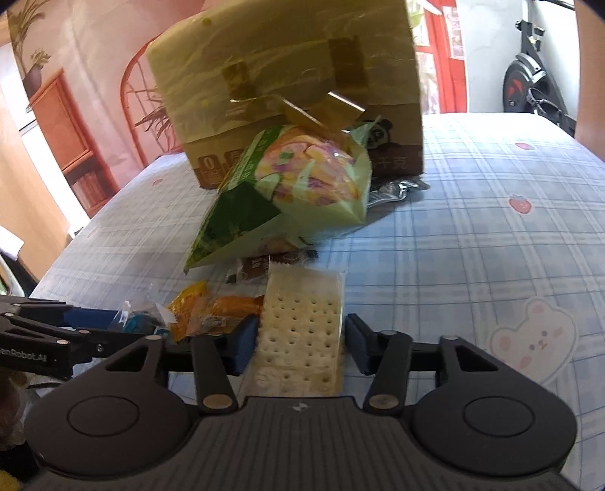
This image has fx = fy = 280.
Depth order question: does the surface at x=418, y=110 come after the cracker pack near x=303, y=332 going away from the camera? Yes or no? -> yes
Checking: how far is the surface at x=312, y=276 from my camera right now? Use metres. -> 0.143
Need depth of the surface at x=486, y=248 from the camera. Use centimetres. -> 18.0
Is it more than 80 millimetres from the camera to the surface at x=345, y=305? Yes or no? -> yes
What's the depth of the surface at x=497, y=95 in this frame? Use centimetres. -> 111.2
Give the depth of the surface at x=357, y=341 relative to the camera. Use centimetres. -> 10.7
